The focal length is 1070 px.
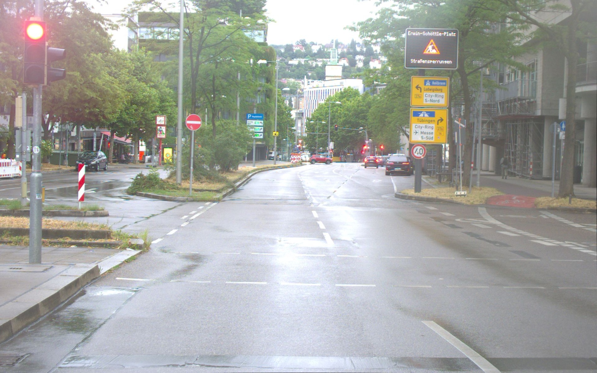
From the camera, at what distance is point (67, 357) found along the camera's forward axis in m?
8.50

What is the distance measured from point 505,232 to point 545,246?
417cm

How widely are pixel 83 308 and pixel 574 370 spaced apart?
5361 millimetres

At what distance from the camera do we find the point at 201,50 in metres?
49.7

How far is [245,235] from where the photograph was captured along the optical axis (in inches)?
869

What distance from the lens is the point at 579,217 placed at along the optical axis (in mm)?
31332

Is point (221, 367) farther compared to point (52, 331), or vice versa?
point (52, 331)

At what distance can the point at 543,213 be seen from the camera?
33.3 m

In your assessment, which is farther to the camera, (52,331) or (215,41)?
(215,41)

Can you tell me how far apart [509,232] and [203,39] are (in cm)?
2865

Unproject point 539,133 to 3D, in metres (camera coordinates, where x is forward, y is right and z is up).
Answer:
(74.22, 16.89, 3.39)

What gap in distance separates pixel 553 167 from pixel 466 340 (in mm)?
60174

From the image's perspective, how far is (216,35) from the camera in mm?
51838

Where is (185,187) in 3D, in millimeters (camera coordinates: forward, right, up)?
(43044, -4492, -181)

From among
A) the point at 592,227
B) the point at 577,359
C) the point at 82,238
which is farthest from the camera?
the point at 592,227

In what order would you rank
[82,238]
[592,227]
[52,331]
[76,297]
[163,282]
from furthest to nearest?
[592,227]
[82,238]
[163,282]
[76,297]
[52,331]

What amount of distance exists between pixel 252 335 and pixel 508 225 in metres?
18.8

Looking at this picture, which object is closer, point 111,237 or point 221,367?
point 221,367

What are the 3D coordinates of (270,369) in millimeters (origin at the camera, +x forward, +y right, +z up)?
(7872, -194, -1370)

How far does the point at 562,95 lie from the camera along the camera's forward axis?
6665cm

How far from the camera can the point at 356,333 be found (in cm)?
983

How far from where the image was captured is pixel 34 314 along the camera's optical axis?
9841 millimetres

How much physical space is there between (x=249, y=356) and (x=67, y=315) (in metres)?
2.94
